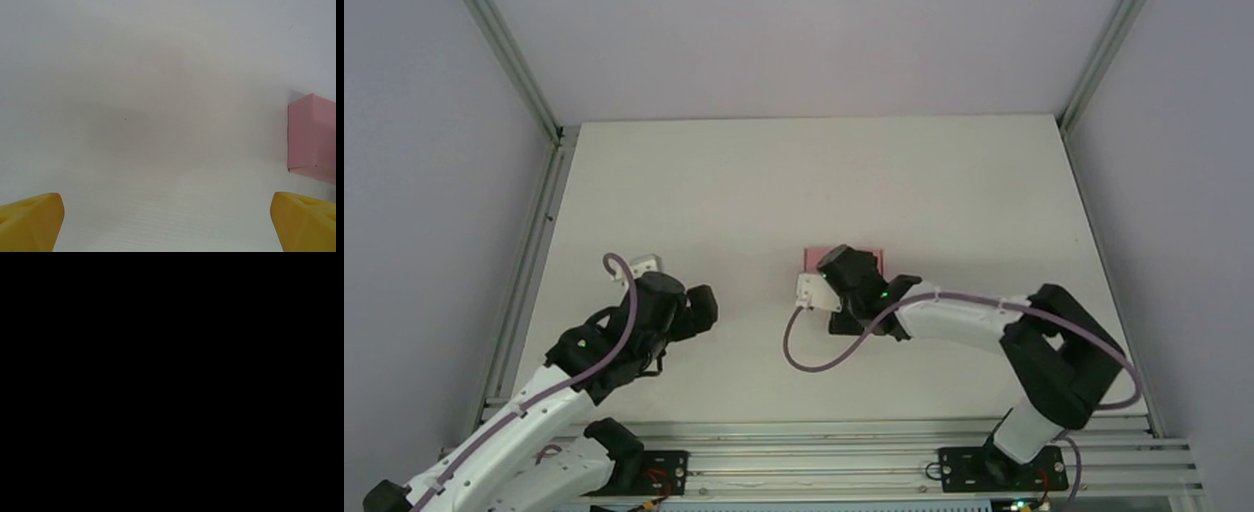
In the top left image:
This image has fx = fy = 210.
How far does the box @ [312, 136] sit from the gripper fingertips, in cm? A rough figure will do.
=> 25 cm
